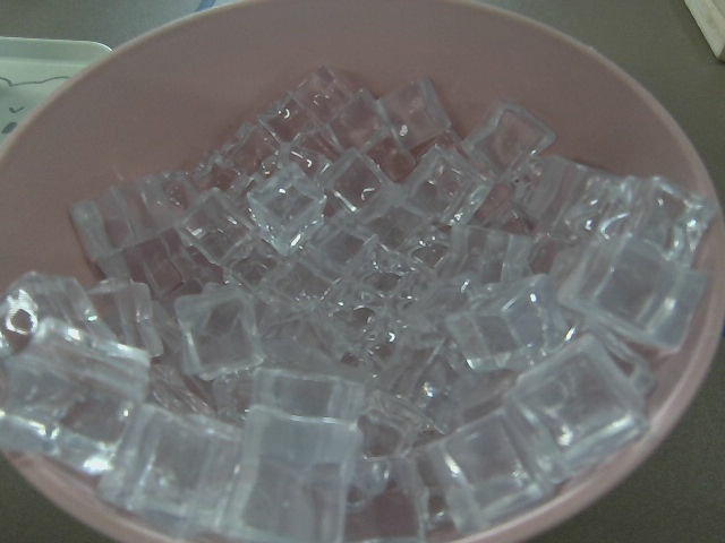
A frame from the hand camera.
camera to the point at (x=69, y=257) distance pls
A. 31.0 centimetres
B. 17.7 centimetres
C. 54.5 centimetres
B.
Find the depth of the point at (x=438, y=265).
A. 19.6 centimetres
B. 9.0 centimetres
A.
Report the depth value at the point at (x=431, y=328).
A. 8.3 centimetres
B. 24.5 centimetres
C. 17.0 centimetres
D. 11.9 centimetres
C.
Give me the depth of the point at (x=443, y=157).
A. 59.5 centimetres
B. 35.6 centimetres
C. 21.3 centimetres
C.
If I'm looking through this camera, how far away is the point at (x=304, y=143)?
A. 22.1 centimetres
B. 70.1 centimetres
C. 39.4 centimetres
A.
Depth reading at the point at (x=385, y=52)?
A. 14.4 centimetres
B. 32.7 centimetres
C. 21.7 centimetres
C.
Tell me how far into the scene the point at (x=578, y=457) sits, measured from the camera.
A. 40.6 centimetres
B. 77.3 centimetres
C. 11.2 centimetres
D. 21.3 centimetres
C.
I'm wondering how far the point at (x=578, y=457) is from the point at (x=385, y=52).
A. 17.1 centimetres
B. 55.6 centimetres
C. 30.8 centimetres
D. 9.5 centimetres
A.
